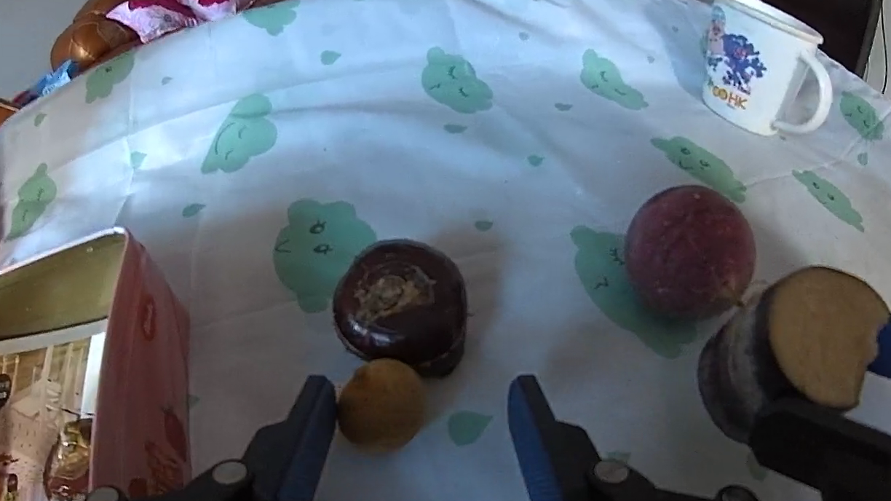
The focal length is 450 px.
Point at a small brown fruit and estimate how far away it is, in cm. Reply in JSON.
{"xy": [382, 399], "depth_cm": 11.6}
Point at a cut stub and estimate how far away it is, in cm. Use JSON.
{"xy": [798, 360], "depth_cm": 6.7}
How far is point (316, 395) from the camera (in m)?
0.105
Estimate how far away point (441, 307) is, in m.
0.135
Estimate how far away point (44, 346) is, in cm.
14.9
